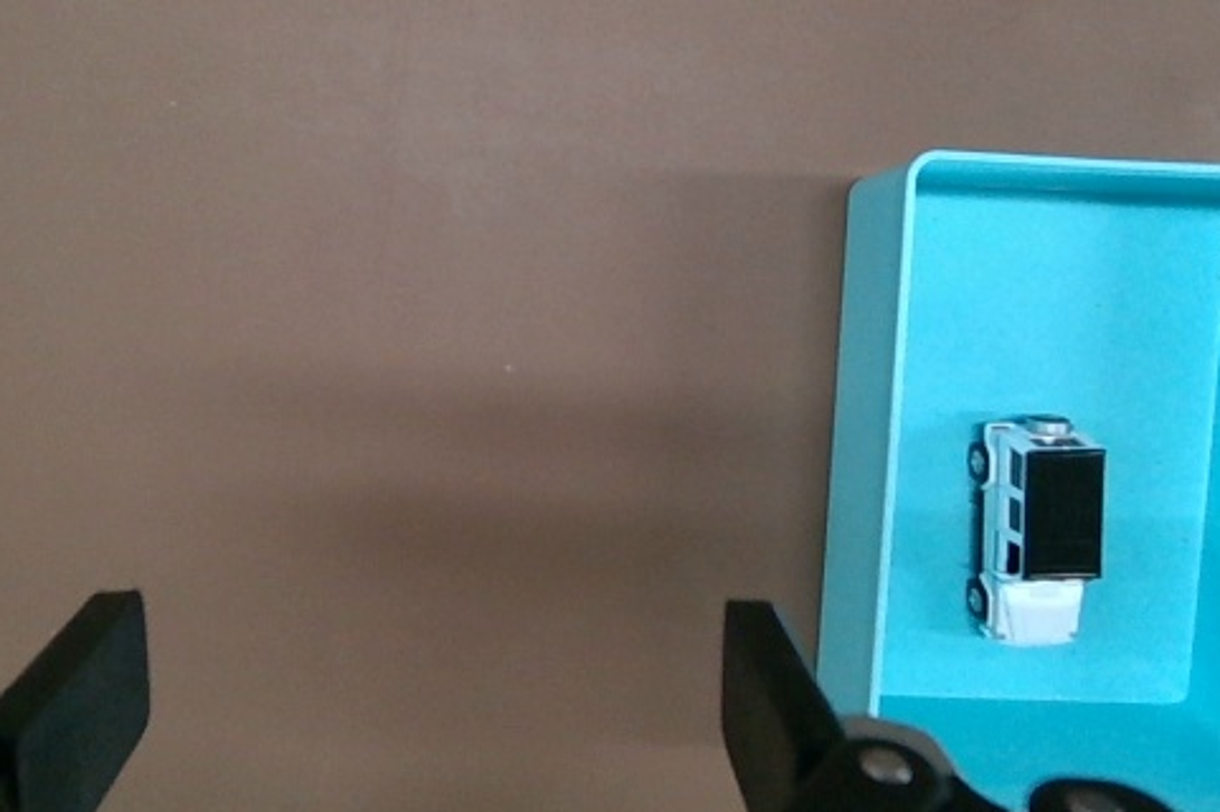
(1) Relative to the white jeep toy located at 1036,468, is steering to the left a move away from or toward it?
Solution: away from
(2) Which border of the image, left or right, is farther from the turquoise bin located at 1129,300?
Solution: left
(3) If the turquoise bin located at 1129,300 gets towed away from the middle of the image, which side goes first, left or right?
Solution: right
